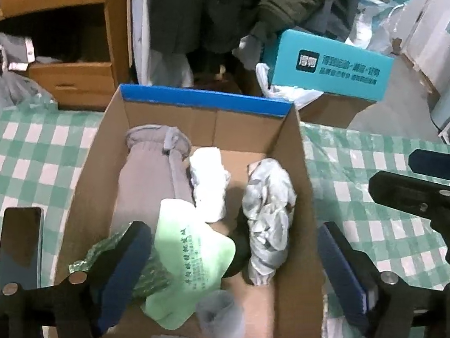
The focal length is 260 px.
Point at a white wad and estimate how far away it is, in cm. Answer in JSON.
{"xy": [209, 183], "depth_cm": 31.7}
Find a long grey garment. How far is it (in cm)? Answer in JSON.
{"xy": [145, 183], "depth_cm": 29.6}
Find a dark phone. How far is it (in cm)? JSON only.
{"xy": [20, 251], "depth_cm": 24.9}
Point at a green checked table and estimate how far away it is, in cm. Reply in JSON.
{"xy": [362, 174], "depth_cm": 41.6}
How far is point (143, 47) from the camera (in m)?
0.62
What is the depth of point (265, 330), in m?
0.25
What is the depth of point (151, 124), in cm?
34.4
